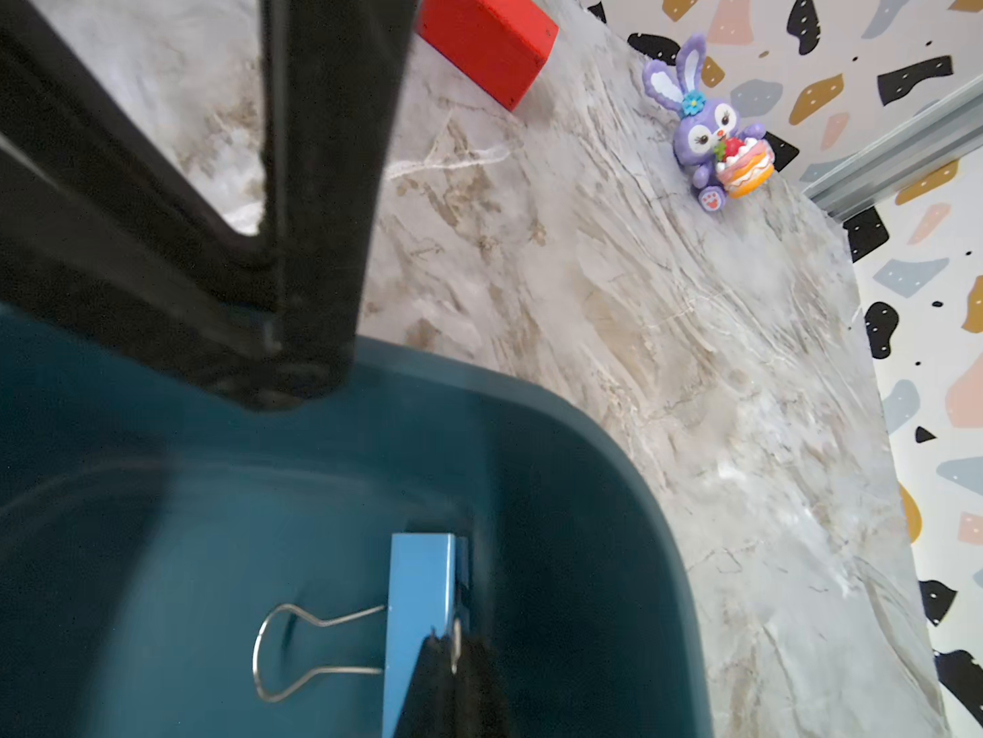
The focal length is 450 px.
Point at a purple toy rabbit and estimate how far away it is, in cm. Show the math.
Pixel: (709, 119)
Edges: (676, 65), (748, 192)
Apparent size = √((748 − 676)² + (192 − 65)²) = 146 px
True size ≈ 8.5 cm
Distance from the camera = focal length × true size ÷ apparent size = 450 × 8.5 ÷ 146 = 26.2 cm
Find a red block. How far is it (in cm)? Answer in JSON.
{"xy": [494, 38], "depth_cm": 20.1}
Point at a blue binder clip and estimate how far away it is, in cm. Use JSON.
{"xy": [427, 609], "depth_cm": 10.7}
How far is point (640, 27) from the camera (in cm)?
35.5
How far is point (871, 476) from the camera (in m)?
0.30
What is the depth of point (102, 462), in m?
0.11
